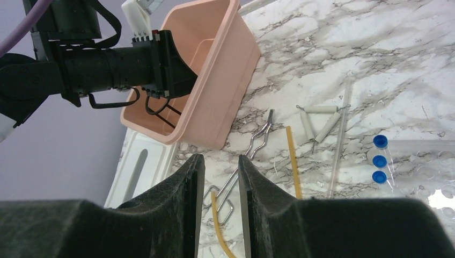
Prompt: What is the projected distance from the fingertips to the bent grey metal rod @ (266, 128) along the approach direction?
Response: Approximately 207 millimetres.

Prompt: sideways offset the bent grey metal rod @ (266, 128) vs gripper
Response: Should be 77 millimetres right.

